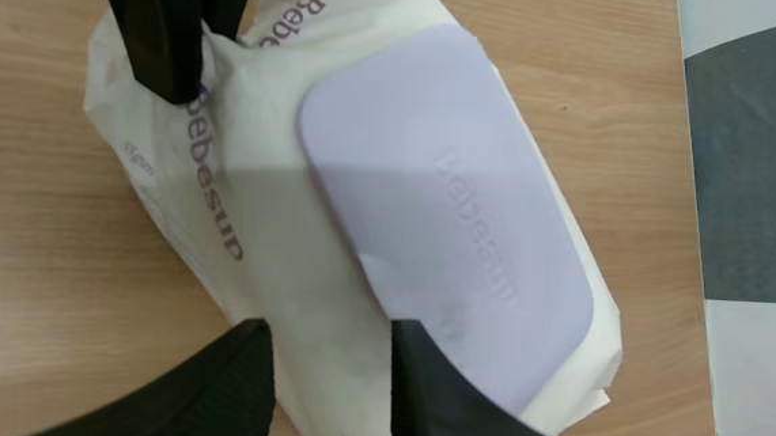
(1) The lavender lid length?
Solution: 4.3 in.
